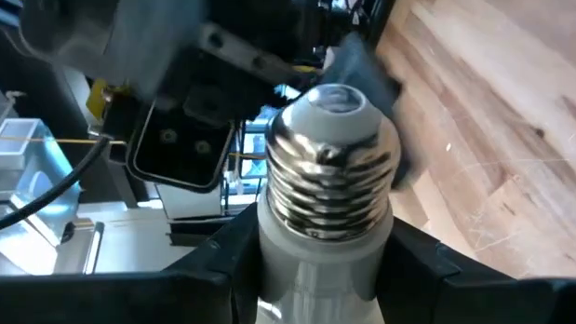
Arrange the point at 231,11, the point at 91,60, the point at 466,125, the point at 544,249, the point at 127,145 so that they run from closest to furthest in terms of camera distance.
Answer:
the point at 91,60
the point at 231,11
the point at 127,145
the point at 544,249
the point at 466,125

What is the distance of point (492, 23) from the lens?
0.29 metres

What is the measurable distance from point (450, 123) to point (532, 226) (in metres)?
0.14

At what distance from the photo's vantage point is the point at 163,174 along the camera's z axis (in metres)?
0.16

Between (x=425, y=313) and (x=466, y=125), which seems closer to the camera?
(x=425, y=313)

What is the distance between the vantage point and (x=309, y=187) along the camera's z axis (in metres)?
0.07

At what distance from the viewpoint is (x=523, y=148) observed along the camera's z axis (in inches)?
10.33

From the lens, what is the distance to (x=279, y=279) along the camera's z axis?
0.250 feet

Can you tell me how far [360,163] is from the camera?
0.07m

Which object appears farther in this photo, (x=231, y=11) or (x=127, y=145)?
(x=127, y=145)

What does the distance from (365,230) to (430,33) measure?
38.1 cm

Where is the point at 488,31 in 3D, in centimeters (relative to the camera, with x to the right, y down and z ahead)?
(19.7, -12.8, 29.3)

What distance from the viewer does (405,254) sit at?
0.07m

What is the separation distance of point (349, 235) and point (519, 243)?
0.28 m

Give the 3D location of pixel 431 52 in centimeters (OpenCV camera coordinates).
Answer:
(17.7, -13.5, 37.1)

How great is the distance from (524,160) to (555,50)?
91 mm

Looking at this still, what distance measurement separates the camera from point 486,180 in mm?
301

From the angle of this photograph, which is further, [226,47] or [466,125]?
[466,125]

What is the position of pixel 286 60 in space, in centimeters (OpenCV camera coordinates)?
(-0.1, -4.7, 14.1)

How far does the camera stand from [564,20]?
23.1 cm

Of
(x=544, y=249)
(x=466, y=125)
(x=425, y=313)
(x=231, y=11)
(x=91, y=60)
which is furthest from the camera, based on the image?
(x=466, y=125)

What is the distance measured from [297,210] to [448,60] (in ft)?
1.16
